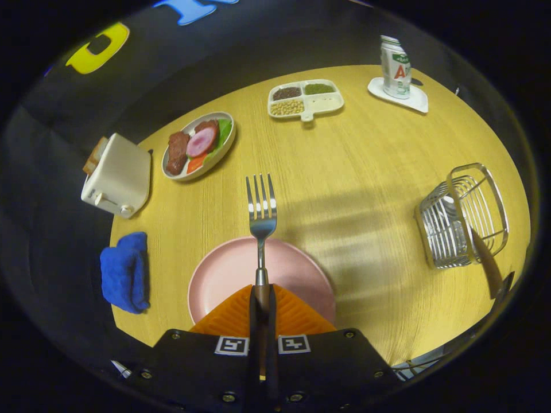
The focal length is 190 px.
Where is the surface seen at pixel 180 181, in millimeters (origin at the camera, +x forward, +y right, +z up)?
(347, -192, 60)

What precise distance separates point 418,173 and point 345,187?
11.3 centimetres

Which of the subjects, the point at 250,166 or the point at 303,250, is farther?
the point at 250,166

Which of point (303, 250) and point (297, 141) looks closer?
point (303, 250)

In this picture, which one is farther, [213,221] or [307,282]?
[213,221]

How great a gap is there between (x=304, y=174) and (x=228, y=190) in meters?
0.122

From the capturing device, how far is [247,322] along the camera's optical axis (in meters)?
0.086

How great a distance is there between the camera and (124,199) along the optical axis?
300mm

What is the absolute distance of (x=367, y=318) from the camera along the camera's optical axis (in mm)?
153

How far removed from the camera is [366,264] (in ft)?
0.597

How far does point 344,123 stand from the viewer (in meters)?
0.279

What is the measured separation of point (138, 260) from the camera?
25.9cm

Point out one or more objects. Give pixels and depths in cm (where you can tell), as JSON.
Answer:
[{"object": "fork", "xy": [261, 213]}, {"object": "distant carton", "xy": [396, 67]}, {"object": "wire cutlery holder", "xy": [461, 218]}, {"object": "pink plate", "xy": [225, 276], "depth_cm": 21.9}]

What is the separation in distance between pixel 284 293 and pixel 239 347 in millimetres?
69

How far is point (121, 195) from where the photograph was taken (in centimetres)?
28.8

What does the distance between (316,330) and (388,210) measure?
0.179 metres

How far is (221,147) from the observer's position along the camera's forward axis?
30.0cm

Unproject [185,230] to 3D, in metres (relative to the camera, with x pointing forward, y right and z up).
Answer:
(0.285, -0.149, -0.046)
